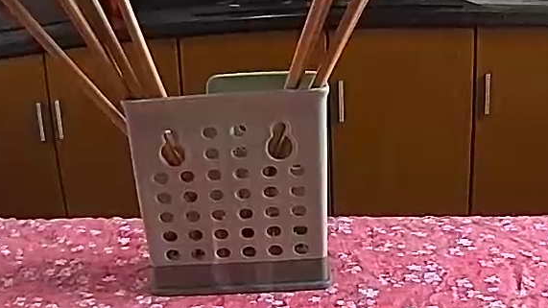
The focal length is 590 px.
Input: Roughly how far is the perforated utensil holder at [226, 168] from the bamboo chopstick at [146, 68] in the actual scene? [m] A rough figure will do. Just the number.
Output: 0.08
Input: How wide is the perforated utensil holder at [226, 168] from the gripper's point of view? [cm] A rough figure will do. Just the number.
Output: 13
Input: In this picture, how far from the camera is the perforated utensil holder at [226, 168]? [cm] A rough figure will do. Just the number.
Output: 38
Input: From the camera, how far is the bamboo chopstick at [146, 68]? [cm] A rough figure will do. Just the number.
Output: 35
